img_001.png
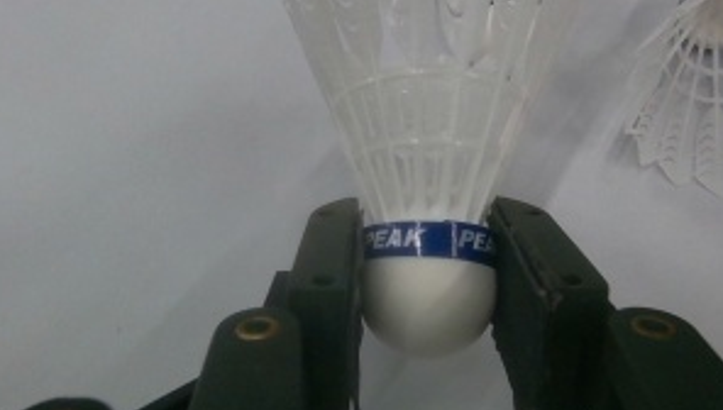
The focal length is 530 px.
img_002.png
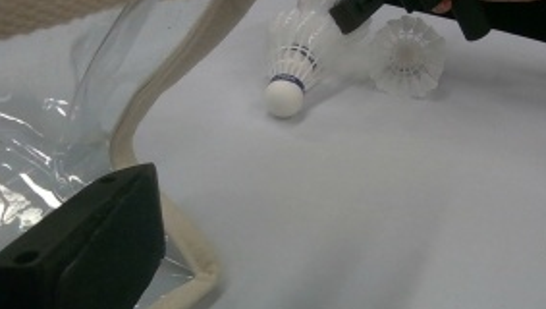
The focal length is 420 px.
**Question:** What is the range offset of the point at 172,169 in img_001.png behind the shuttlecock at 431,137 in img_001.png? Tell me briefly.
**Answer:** My estimate is 2.7 inches.

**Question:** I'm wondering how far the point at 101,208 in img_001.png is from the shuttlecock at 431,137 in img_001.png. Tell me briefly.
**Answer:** It's about 4.1 inches.

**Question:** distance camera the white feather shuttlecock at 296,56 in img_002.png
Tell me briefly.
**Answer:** Maybe 11.8 inches.

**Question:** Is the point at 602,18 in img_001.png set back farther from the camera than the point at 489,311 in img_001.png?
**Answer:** Yes.

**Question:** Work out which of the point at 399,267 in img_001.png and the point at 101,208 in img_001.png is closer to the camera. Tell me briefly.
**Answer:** That's the point at 399,267 in img_001.png.

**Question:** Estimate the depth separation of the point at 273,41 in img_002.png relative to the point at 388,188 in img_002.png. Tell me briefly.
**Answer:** It's 3.0 inches farther away.

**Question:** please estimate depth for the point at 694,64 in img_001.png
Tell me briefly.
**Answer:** 6.7 inches from the camera.

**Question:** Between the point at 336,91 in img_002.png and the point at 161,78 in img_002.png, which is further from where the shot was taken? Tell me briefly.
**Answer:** It would be the point at 336,91 in img_002.png.

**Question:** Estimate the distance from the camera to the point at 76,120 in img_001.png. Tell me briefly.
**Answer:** Estimated at 6.4 inches.

